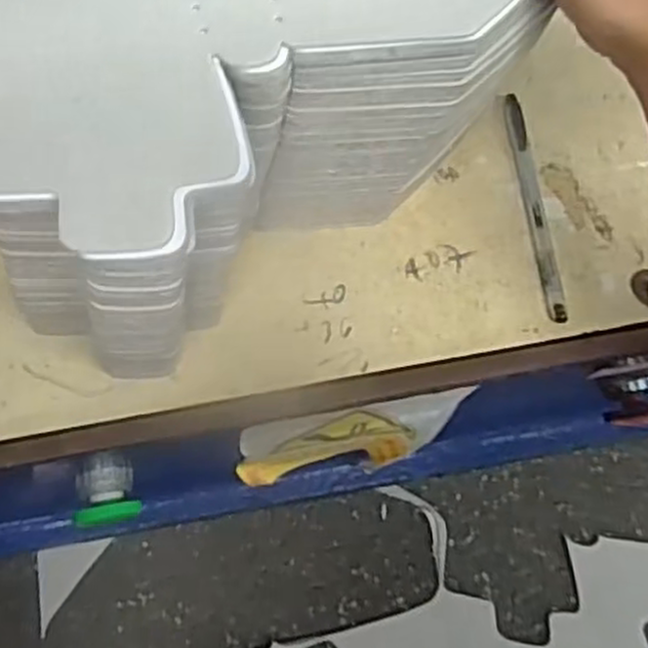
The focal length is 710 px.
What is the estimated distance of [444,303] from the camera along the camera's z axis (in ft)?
1.403

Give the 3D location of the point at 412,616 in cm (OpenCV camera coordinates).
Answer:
(6.0, 21.9, 67.1)

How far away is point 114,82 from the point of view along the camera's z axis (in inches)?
9.93

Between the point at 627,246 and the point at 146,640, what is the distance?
1.548 feet

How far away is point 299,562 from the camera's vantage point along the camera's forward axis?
665 mm

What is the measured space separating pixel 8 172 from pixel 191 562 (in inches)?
19.27

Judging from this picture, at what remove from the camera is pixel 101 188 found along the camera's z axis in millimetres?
241

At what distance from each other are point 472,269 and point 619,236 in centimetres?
9.0

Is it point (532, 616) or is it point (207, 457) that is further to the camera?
point (532, 616)

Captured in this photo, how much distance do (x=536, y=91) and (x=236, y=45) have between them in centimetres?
28.6

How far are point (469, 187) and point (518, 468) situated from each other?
1.106 feet

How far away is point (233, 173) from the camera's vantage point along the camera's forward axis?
0.250 metres

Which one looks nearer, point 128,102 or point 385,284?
point 128,102

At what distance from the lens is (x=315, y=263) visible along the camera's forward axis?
424mm

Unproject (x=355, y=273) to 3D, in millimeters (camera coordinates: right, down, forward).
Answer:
(16, -32, 427)

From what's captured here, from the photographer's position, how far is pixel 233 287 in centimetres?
41.1

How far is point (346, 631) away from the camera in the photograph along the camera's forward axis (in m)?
0.659

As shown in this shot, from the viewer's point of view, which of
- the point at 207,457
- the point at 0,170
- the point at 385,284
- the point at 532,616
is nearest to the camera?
the point at 0,170

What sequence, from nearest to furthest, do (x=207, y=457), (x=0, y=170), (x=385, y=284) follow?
(x=0, y=170) → (x=385, y=284) → (x=207, y=457)

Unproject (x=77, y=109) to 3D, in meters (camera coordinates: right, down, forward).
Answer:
(-0.092, -0.079, 0.247)

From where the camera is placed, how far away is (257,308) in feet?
1.346

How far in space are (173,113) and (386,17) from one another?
0.099 metres
